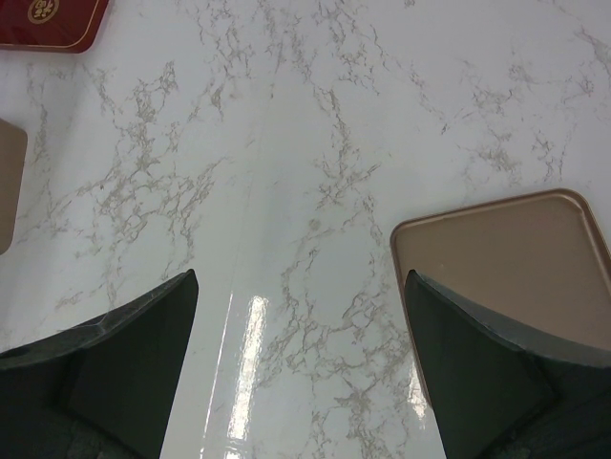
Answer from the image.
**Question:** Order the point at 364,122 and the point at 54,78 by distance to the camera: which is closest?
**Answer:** The point at 364,122

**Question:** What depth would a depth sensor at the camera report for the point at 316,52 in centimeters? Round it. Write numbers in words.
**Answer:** Forty-six centimetres

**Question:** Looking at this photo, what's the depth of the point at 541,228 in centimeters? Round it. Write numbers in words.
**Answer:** Thirty-five centimetres

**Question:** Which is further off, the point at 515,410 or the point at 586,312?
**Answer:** The point at 586,312

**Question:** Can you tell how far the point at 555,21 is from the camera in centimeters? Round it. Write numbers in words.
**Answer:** Forty-one centimetres

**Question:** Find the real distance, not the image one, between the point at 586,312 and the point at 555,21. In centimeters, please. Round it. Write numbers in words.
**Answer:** Thirty-one centimetres

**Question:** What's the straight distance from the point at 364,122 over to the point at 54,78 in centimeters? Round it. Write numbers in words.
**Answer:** Forty-five centimetres

